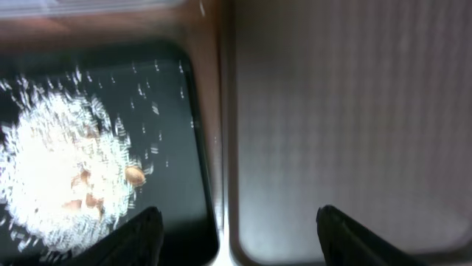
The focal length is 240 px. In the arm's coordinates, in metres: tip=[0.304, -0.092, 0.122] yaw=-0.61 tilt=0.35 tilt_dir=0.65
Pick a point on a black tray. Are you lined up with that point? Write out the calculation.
Black tray: at (174, 191)
Where the gripper would land: (221, 152)
Error right in the image ≈ -0.044 m
Error up in the image ≈ -0.037 m
Image right, in the arm's axes = (cos(yaw), sin(yaw)) = (cos(-0.61), sin(-0.61)) = (0.820, -0.573)
Image up, in the arm's axes = (-sin(yaw), cos(yaw)) = (0.573, 0.820)
Move = error right · image right + error up · image up = -0.044 · (0.820, -0.573) + (-0.037) · (0.573, 0.820) = (-0.057, -0.005) m
Goal = tip + move = (0.304, -0.092) + (-0.057, -0.005) = (0.247, -0.097) m
Length of the move = √((-0.057)² + (-0.005)²) = 0.057 m
Lined up (within 0.02 m)? 0.057 ≥ 0.02, so no
